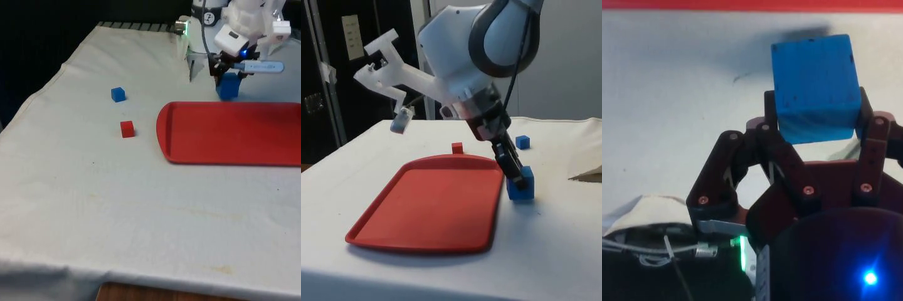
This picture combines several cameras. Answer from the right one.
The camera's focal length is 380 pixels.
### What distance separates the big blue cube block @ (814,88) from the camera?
Looks like 22 centimetres.

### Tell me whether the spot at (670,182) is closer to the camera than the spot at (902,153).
no

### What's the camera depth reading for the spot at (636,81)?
I'd estimate 30 centimetres.

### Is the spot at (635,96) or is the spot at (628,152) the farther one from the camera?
It's the spot at (628,152).

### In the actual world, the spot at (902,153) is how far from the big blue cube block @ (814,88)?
That's roughly 6 centimetres.

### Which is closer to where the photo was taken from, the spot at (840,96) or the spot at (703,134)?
The spot at (840,96).

